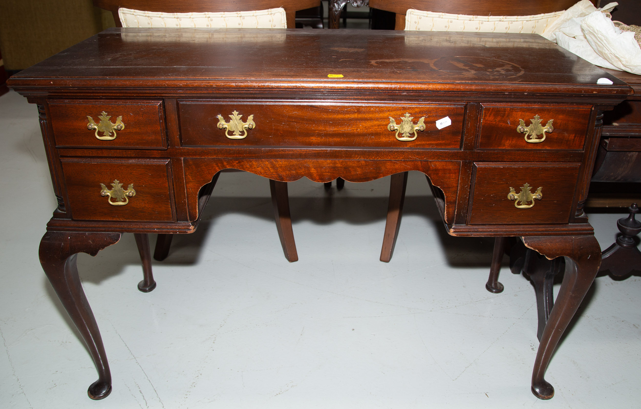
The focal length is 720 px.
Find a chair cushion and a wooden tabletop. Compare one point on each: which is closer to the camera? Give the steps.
Chair cushion: at (204, 19), depth ≈ 194.7 cm
Wooden tabletop: at (318, 64), depth ≈ 146.4 cm
Comparison: 146.4 < 194.7
Closer: wooden tabletop
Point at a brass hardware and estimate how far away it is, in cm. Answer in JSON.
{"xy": [406, 127], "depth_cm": 136.9}
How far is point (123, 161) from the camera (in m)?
1.392
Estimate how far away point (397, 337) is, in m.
1.787
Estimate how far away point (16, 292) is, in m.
1.932
